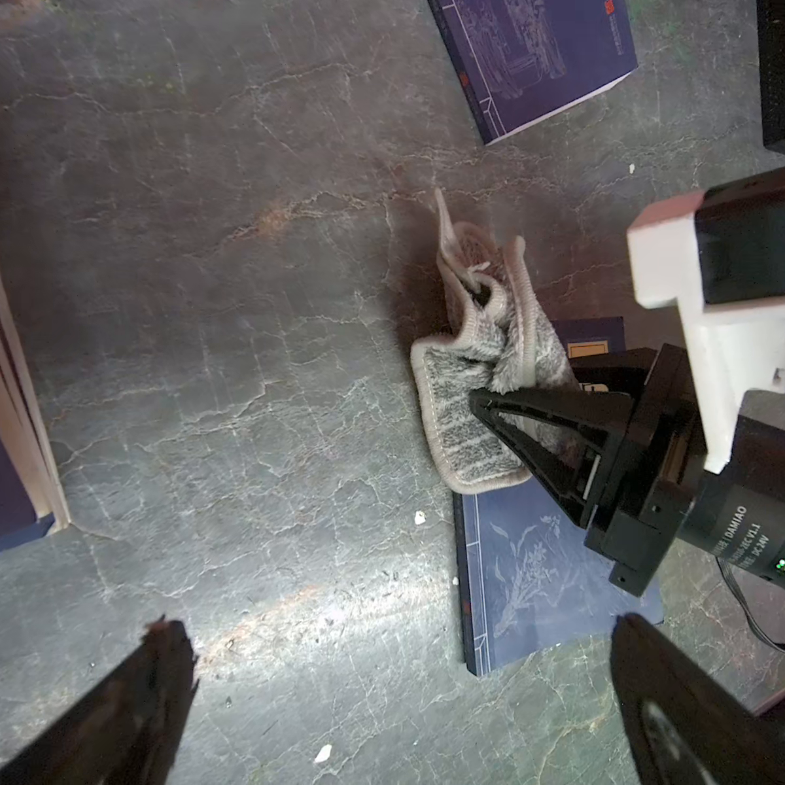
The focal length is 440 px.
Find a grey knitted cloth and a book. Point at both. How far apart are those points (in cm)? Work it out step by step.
Grey knitted cloth: pixel (501, 352), depth ≈ 19.8 cm
Book: pixel (540, 55), depth ≈ 27.5 cm
Gap in the image plane ≈ 18.5 cm
Depth gap = 27.5 - 19.8 = 7.7 cm
Straight-line distance = sqrt(gap in the image plane^2 + depth gap^2) = sqrt(18.5^2 + 7.7^2) = 20.0 cm
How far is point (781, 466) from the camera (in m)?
0.168
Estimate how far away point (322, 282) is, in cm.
22.1
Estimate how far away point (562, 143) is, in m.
0.299
